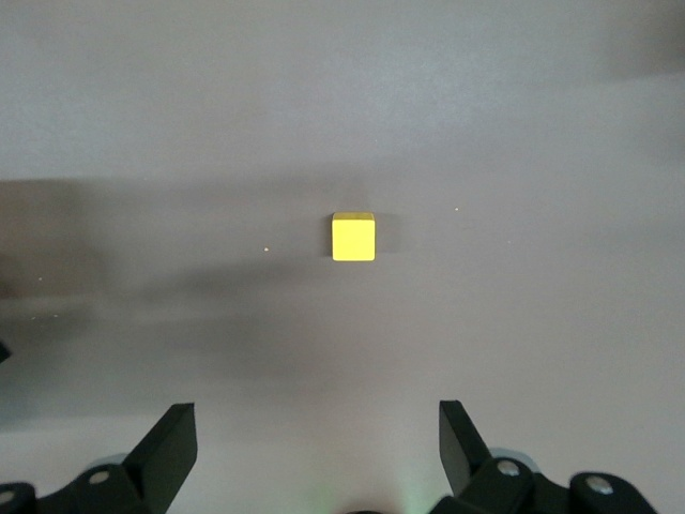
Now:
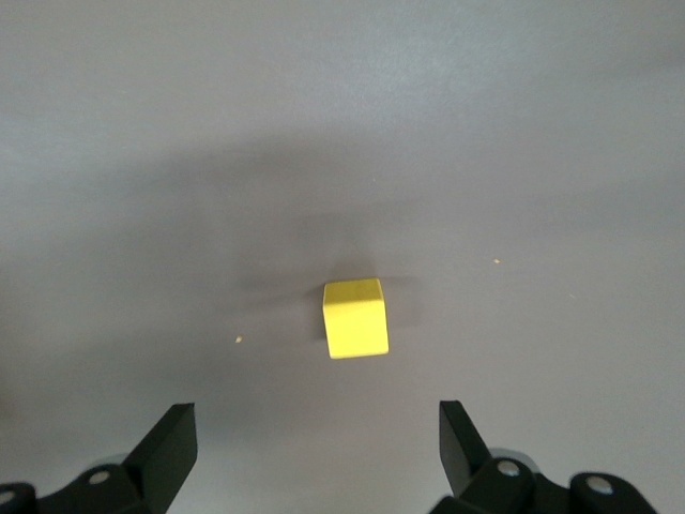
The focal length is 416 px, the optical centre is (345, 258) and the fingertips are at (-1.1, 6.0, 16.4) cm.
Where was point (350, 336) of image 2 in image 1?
[348, 245]
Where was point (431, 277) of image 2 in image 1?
[410, 216]
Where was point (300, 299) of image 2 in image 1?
[314, 222]
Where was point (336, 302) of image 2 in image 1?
[341, 219]
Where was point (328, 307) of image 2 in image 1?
[335, 221]
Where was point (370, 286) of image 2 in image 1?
[366, 215]
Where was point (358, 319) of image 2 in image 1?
[355, 231]
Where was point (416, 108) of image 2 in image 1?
[410, 94]
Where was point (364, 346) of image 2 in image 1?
[357, 254]
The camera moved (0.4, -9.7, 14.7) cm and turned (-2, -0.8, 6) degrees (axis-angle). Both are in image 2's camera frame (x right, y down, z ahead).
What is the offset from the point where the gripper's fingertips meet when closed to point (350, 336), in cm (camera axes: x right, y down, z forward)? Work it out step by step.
Match in image 1: (348, 245)
Lens distortion: small
With the camera's turn undone = (348, 245) rotated by (2, 0.8, -6) degrees = (352, 230)
Disparity in y = 230 − 336 = -106 px
Pixels from centre = 230 − 258 = -28 px
Depth = (focal length × move down − pixels from centre × move ahead) ÷ disparity = (416 × (-9.7) − (-28) × 14.7) ÷ (-106) = (-4035.2 − (-411.6)) ÷ (-106) = -3623.6 ÷ (-106) = 34.2 cm
Right of the camera = (x − centre x) × depth ÷ focal length = (350 − 345) × 34.2 ÷ 416 = 0.4 cm
Down from the camera = (y − centre y) × depth ÷ focal length = (336 − 258) × 34.2 ÷ 416 = 6.4 cm
From the fingertips = (right, down, depth) − fingertips = (0.4, 6.4, 34.2) − (-1.1, 6.0, 16.4) = (1.5, 0.4, 17.8) cm
Would the fingertips close on that exact spot? no
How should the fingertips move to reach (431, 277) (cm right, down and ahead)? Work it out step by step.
Match in image 1: (410, 216)
Lens distortion: small
With the camera's turn undone = (410, 216) rotated by (2, 0.8, -6) degrees = (411, 194)
Disparity in y = 194 − 277 = -83 px
Pixels from centre = 194 − 258 = -64 px
Depth = (focal length × move down − pixels from centre × move ahead) ÷ disparity = (416 × (-9.7) − (-64) × 14.7) ÷ (-83) = (-4035.2 − (-940.8)) ÷ (-83) = -3094.4 ÷ (-83) = 37.3 cm
Right of the camera = (x − centre x) × depth ÷ focal length = (431 − 345) × 37.3 ÷ 416 = 7.7 cm
Down from the camera = (y − centre y) × depth ÷ focal length = (277 − 258) × 37.3 ÷ 416 = 1.7 cm
From the fingertips = (right, down, depth) − fingertips = (7.7, 1.7, 37.3) − (-1.1, 6.0, 16.4) = (8.8, -4.3, 20.9) cm
Would the fingertips close on that exact spot? no
